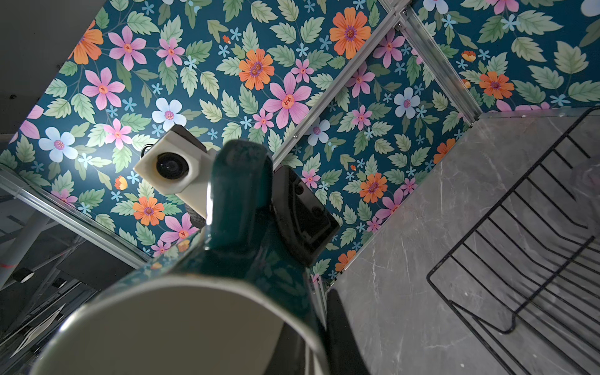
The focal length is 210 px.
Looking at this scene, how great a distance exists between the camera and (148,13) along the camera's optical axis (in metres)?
0.53

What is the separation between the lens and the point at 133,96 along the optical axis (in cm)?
57.6

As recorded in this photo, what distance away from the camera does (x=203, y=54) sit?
564 mm

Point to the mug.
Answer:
(233,260)

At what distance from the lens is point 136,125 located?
596mm

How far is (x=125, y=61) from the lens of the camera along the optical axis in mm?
554

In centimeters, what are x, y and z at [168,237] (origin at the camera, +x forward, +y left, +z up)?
(68.6, 46.3, -16.9)

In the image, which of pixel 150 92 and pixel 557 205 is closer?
pixel 557 205

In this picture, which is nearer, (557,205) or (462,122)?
(557,205)

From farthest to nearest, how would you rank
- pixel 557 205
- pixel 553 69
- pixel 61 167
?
pixel 61 167 → pixel 553 69 → pixel 557 205

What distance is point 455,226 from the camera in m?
0.48

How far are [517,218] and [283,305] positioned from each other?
51.1cm

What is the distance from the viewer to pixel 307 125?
60.8cm

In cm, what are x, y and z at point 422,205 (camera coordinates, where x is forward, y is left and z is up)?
(59.8, -32.1, -6.0)

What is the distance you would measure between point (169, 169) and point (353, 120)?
0.57m

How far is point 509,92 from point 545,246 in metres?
0.38

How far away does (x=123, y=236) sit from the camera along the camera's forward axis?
0.67m

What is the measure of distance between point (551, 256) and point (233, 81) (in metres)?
0.74
